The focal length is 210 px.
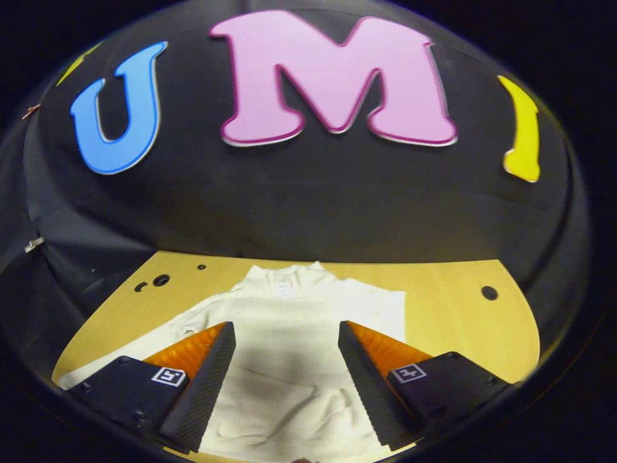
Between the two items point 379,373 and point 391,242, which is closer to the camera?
point 379,373

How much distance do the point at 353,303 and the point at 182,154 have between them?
46.8cm

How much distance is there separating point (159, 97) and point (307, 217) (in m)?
0.41

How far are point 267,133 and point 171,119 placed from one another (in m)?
0.19

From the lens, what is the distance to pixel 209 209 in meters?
0.41

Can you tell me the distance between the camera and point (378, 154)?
324mm

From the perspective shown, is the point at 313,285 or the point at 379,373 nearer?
the point at 379,373

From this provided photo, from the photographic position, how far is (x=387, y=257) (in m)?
0.49

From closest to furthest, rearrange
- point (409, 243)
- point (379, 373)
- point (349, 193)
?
1. point (379, 373)
2. point (349, 193)
3. point (409, 243)

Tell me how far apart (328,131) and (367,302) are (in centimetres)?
35.9

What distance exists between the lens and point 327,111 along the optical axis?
271 millimetres

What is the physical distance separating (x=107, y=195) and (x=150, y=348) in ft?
1.59

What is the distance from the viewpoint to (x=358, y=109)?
26.6 centimetres

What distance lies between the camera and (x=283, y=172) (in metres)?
0.35

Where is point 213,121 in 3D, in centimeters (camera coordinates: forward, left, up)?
(27.8, 15.4, 21.6)

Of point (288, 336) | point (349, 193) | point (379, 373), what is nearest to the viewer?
point (379, 373)

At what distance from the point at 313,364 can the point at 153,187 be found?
0.52 m

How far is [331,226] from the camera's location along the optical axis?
1.441ft

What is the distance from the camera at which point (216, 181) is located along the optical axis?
0.36 m

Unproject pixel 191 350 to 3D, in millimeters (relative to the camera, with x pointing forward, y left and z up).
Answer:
(89, 66, -81)

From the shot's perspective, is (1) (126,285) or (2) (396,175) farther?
(1) (126,285)

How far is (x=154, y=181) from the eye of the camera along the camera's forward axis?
13.85 inches

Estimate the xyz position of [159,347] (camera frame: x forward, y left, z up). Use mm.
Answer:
(253, 270, -252)
